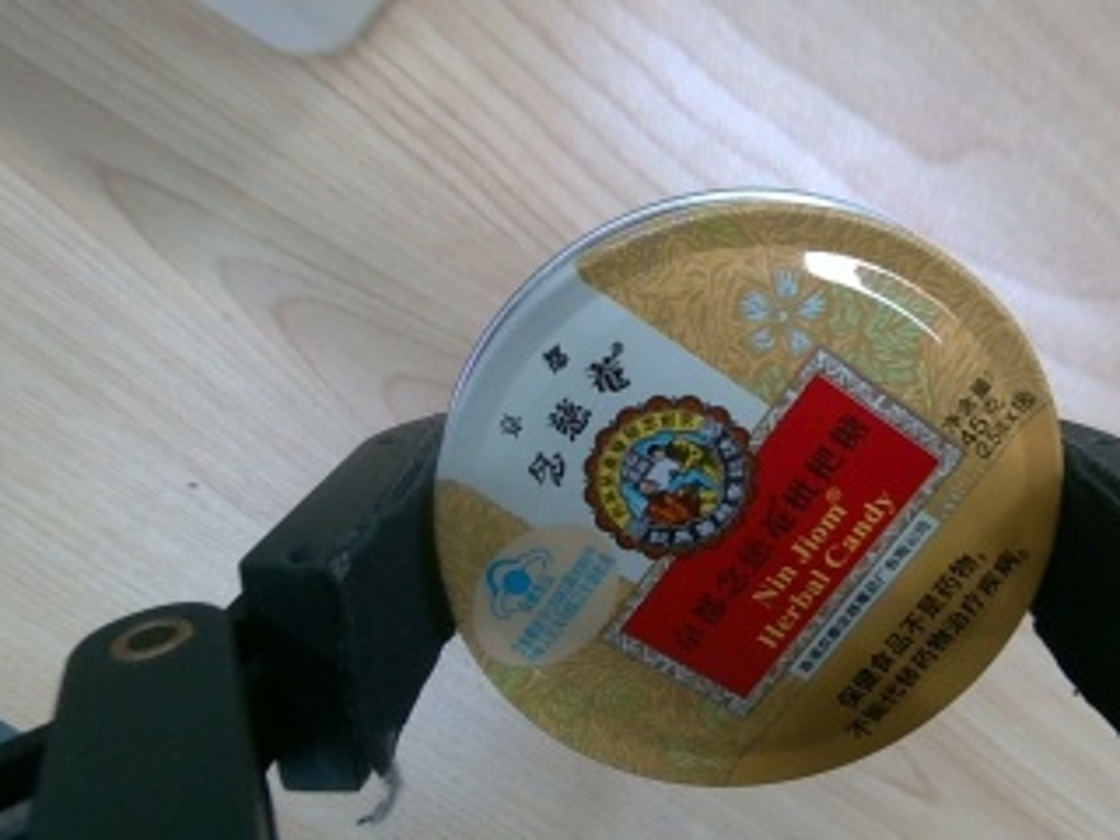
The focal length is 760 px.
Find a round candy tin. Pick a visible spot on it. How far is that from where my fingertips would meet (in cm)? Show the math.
Where the fingertips would meet: pixel (734, 463), depth ≈ 11.2 cm
Round candy tin: pixel (743, 516), depth ≈ 7.2 cm
Forward = object depth - fingertip depth = 7.2 - 11.2 = -4.0 cm
Right of the fingertips ≈ -0.2 cm
Down from the fingertips ≈ 0.3 cm
Distance = sqrt(forward^2 + right^2 + down^2) = sqrt((-4.0)^2 + (-0.2)^2 + 0.3^2) = 4.0 cm
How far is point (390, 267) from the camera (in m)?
0.17
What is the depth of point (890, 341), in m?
0.07
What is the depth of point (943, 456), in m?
0.07
